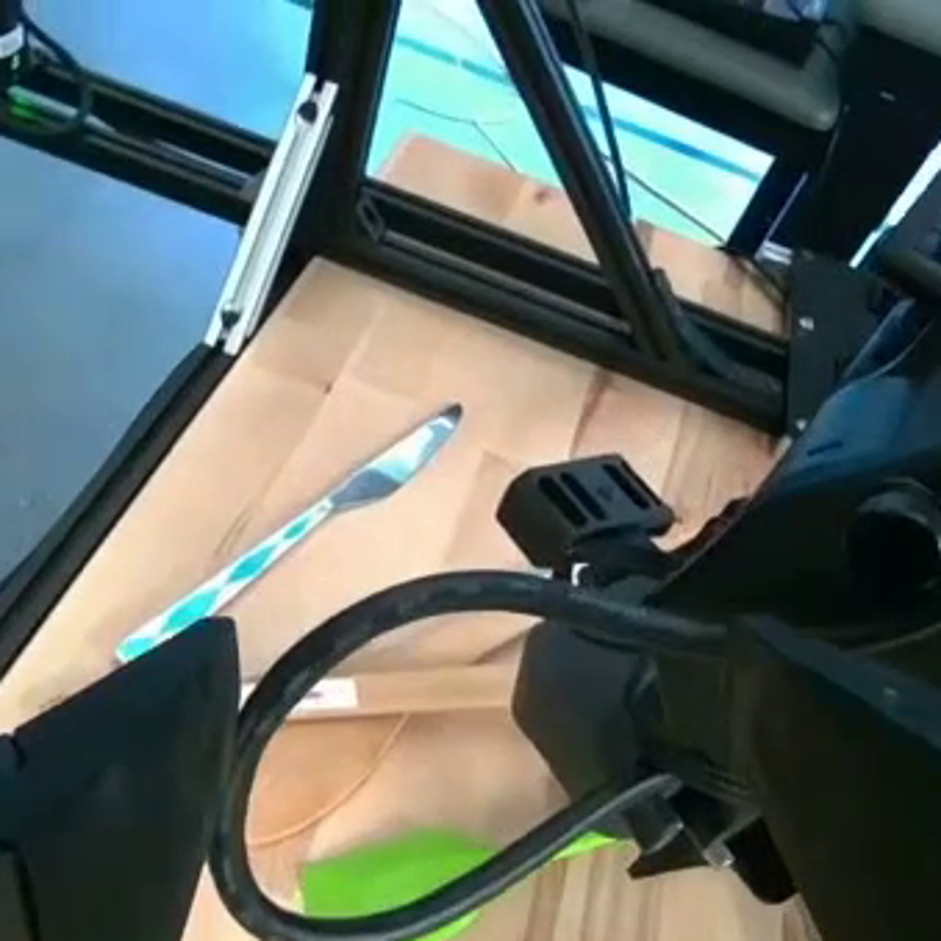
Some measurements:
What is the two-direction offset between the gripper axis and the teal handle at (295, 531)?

6.5 cm left, then 10.6 cm down

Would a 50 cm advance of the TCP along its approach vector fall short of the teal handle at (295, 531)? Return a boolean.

false

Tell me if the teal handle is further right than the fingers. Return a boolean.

false

